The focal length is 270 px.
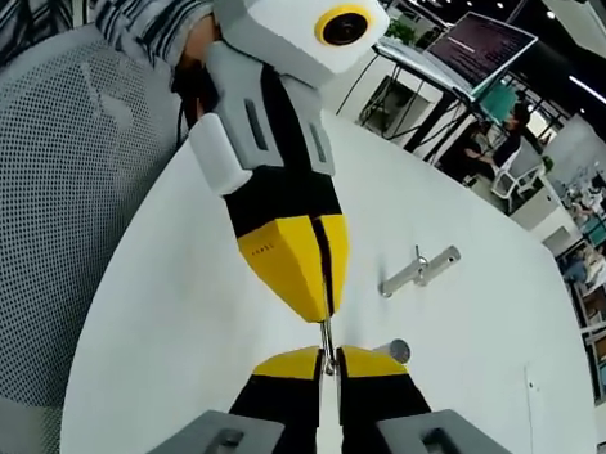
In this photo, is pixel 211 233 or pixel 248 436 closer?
pixel 248 436

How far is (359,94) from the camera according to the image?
71.08 inches

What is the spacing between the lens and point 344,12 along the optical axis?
9.3cm

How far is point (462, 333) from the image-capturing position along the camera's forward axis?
11.32 inches

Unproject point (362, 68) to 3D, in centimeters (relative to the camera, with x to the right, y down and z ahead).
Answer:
(40.6, -111.9, 166.3)

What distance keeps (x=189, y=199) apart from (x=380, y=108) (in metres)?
2.468

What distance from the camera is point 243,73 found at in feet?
0.350

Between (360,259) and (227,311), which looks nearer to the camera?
(227,311)

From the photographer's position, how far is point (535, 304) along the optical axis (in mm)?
429

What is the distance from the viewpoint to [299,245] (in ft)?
0.339

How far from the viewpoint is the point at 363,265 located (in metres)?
0.291

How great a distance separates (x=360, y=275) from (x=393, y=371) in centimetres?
20.1

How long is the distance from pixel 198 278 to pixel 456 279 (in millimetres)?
338

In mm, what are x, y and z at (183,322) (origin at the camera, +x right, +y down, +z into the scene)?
(-91, 71, 183)

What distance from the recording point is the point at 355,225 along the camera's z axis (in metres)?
0.325

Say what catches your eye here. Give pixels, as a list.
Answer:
- mesh chair [30,236]
- thin cotter pin [327,341]

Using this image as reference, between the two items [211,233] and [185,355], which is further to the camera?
[211,233]

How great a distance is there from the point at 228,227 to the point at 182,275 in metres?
0.068
